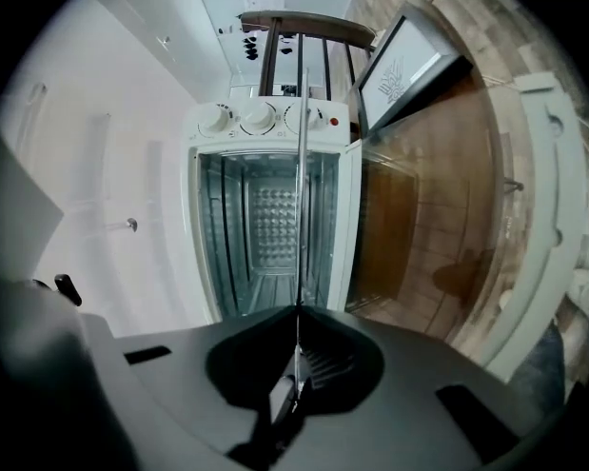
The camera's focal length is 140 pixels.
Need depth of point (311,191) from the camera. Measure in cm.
about 41.3 cm

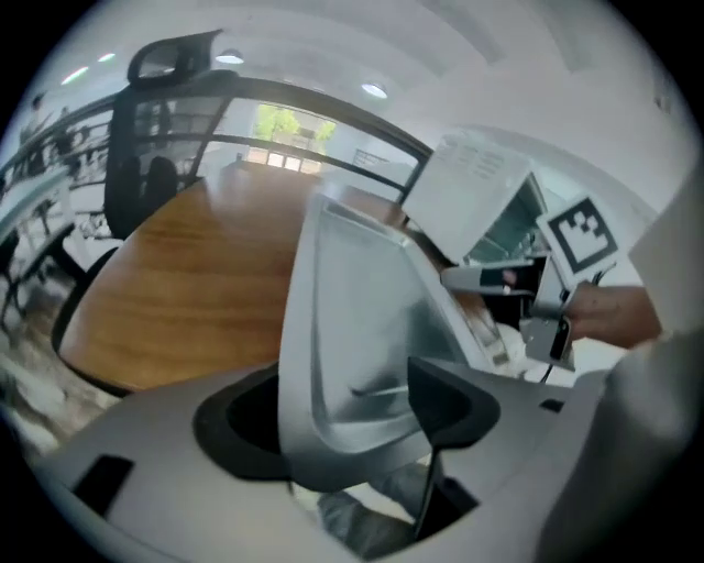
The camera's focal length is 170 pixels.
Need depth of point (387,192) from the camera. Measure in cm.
about 74.2 cm

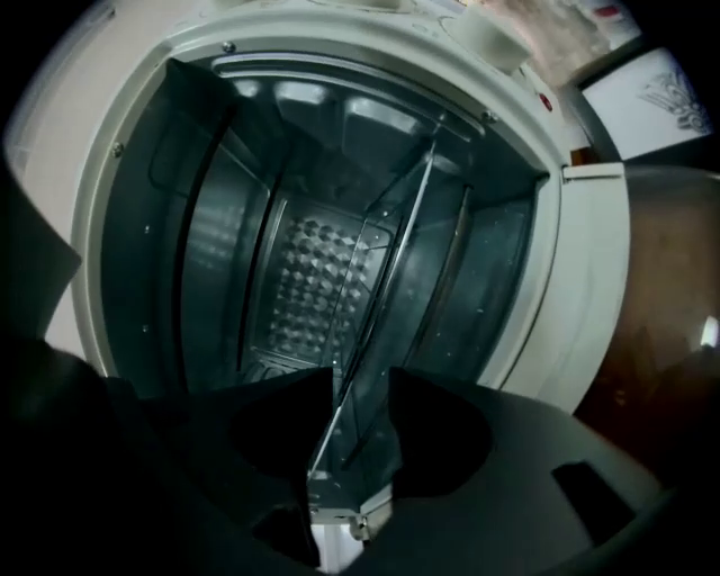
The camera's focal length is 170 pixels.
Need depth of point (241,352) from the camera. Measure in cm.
about 23.9 cm

